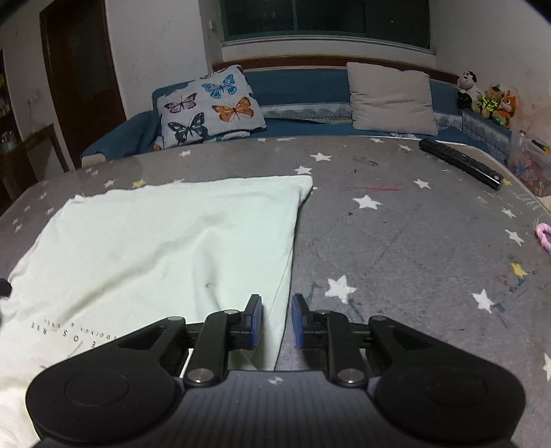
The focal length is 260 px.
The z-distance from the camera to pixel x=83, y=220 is 28 cm.
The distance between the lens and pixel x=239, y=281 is 19 cm.
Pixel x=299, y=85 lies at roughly 144 cm from the camera.
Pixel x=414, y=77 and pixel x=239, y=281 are 175 cm apart.
